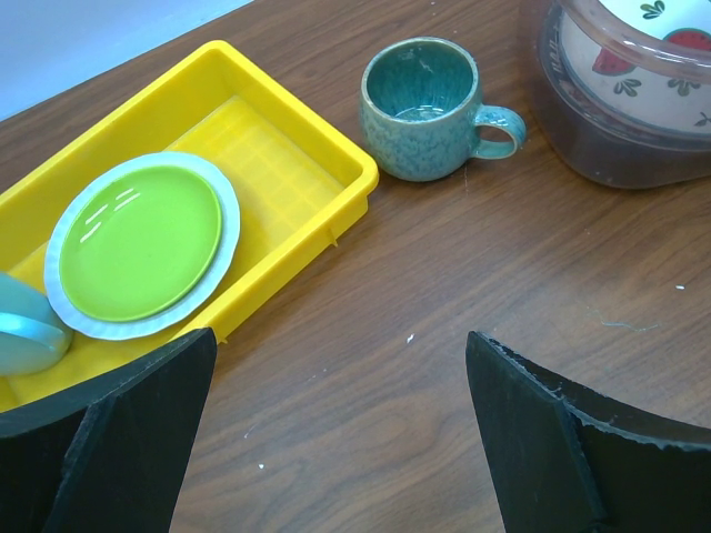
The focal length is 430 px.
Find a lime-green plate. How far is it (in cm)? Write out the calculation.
Location: (141, 241)
Opposite edges: (77, 308), (203, 181)
Size in the image = √((203 − 77)² + (308 − 181)²) = 179 px
Actual size ≈ 14.8 cm
Depth = focal length × actual size ÷ size in the image = 430 × 14.8 ÷ 179 = 35.6 cm
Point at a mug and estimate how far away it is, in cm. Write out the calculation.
Location: (408, 133)
Opposite edges: (415, 38), (455, 168)
Size in the image = √((455 − 415)² + (168 − 38)²) = 136 px
Actual size ≈ 11.2 cm
Depth = focal length × actual size ÷ size in the image = 430 × 11.2 ÷ 136 = 35.4 cm
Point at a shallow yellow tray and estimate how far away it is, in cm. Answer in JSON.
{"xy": [302, 180], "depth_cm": 41.9}
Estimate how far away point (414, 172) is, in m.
0.37
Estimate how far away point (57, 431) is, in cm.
7.1
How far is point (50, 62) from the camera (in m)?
0.52
